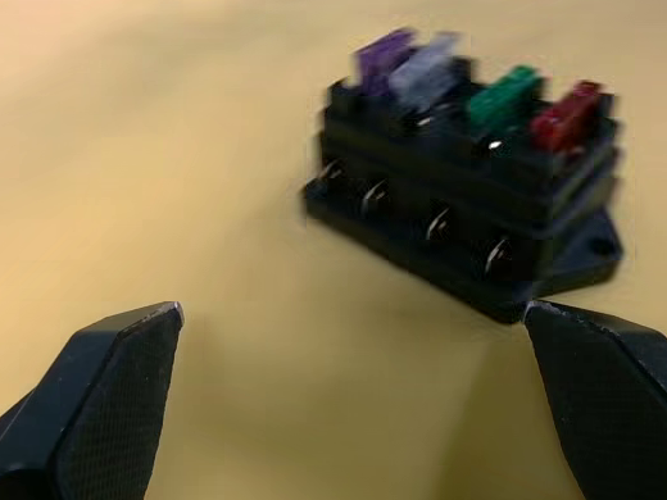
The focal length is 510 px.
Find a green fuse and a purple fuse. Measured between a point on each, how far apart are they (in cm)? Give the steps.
Green fuse: at (493, 108), depth ≈ 10.8 cm
Purple fuse: at (381, 57), depth ≈ 12.3 cm
Gap across the image ≈ 2.8 cm
Depth gap = 12.3 − 10.8 = 1.5 cm
Distance = √(gap across the image² + depth gap²) = √(2.8² + 1.5²) = 3.2 cm
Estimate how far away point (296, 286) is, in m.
0.13
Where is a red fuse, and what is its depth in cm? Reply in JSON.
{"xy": [558, 127], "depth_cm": 10.2}
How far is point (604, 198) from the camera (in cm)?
12.2
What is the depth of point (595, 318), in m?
0.08
